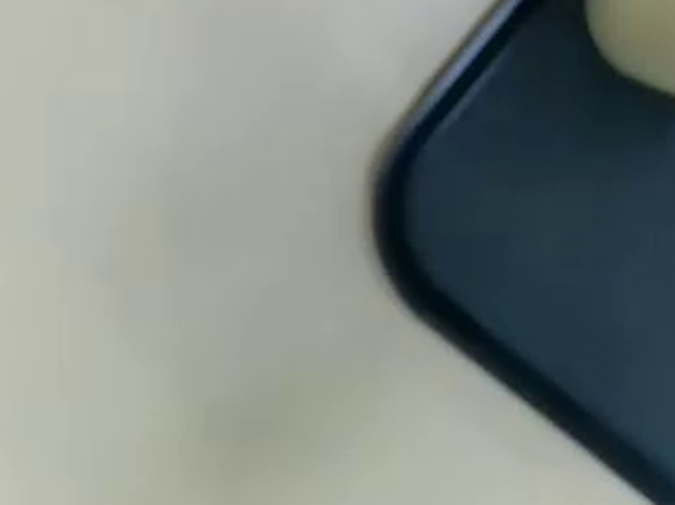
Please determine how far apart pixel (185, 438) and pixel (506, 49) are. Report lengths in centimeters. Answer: Approximately 21.7 centimeters.
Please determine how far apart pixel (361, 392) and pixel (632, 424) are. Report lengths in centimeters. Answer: Approximately 12.6 centimeters.
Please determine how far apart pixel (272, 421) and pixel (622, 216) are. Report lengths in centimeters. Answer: Approximately 17.5 centimeters.
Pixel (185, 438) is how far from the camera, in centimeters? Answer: Looks like 38.3 centimeters.
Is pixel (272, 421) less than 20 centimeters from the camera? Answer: Nope
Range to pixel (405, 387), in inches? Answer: It's about 14.9 inches away.
